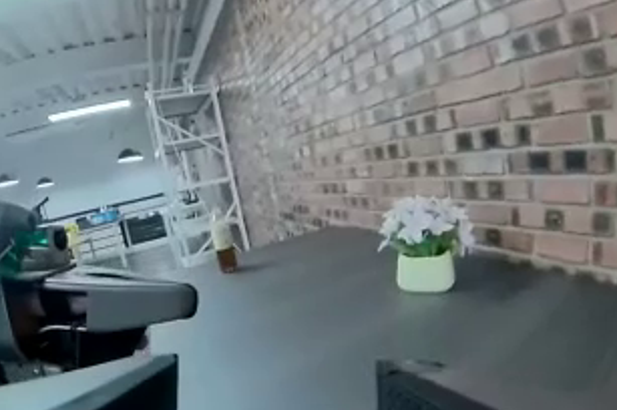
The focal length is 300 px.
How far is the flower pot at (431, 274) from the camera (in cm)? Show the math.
Actual span ≈ 11.7 cm
Opposite edges: (396, 272), (453, 272)
Span in the image = 453 - 396 = 57 px
Distance from the camera = focal length × actual span / span in the image = 300 × 11.7 / 57 = 61.6 cm
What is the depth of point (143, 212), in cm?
436.7
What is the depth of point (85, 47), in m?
2.943
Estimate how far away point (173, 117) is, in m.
3.142
